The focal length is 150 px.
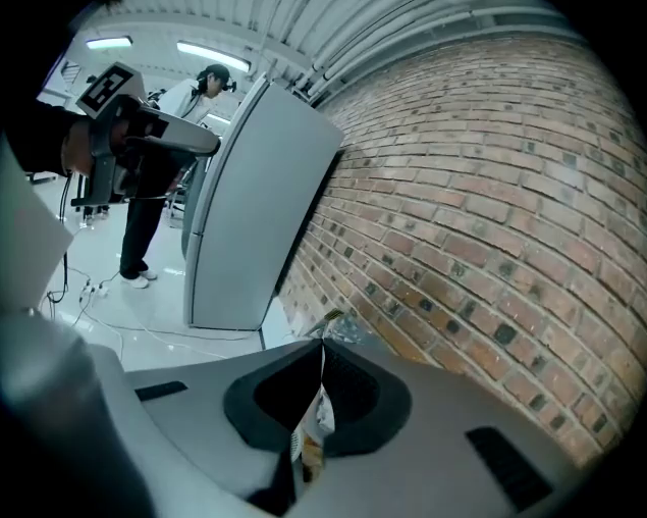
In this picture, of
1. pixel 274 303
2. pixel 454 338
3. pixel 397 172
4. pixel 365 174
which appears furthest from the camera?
pixel 274 303

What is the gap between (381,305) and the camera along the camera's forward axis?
1.452ft

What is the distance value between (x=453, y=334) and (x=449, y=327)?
1.9 centimetres

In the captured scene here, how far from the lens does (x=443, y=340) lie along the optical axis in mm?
281

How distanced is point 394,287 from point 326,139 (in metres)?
0.822

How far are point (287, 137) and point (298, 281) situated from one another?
2.555 feet

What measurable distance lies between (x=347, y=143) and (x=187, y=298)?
1.363m

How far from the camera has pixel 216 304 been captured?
32.99 inches

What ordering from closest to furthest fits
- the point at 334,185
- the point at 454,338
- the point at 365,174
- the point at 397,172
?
the point at 454,338
the point at 397,172
the point at 365,174
the point at 334,185

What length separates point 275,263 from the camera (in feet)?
3.042

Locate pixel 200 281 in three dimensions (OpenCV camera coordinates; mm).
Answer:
(-700, 127, 733)

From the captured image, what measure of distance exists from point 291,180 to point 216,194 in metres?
0.379

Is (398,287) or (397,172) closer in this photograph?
(398,287)

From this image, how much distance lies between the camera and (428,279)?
1.155 feet

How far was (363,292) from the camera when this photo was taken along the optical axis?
0.511 m

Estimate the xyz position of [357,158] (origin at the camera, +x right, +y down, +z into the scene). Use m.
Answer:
(0.176, -0.530, 0.722)

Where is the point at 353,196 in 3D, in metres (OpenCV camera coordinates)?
(0.136, -0.291, 0.679)

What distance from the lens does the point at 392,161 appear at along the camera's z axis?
52.9 cm

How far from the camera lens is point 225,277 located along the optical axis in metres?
0.803

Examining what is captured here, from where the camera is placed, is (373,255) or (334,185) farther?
(334,185)

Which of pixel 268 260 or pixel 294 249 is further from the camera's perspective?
pixel 294 249

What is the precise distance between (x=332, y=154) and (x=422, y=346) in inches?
37.79

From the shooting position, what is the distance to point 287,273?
1034 millimetres
